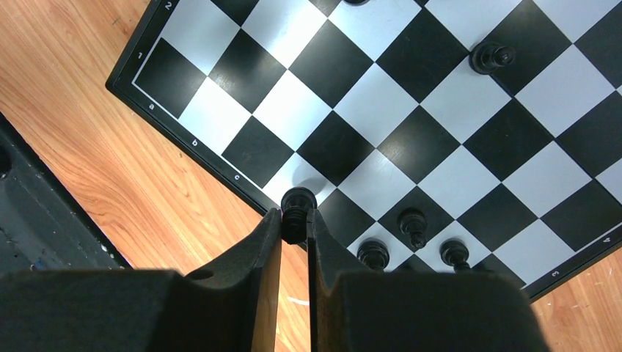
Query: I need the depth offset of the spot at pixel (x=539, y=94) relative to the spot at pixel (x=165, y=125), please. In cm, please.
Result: -3.1 cm
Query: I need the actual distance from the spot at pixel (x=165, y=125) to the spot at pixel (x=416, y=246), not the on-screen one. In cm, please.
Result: 15.6 cm
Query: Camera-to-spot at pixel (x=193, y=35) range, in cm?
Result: 16.5 cm
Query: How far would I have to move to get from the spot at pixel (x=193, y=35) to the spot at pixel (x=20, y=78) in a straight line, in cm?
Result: 13.2 cm
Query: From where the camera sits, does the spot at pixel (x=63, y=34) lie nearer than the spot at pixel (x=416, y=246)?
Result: No
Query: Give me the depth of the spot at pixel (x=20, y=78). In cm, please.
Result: 20.3 cm
